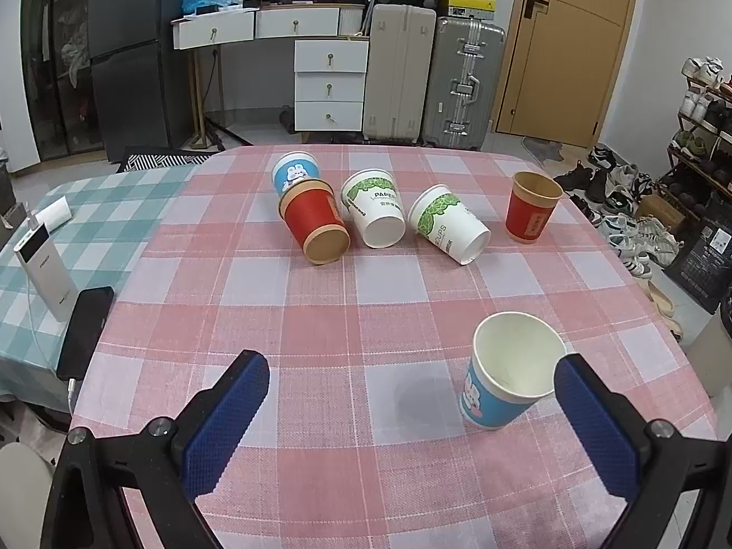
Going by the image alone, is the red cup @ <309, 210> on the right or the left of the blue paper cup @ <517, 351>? left
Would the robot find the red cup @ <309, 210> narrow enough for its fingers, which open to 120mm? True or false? True.
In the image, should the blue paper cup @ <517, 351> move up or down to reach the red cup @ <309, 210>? up
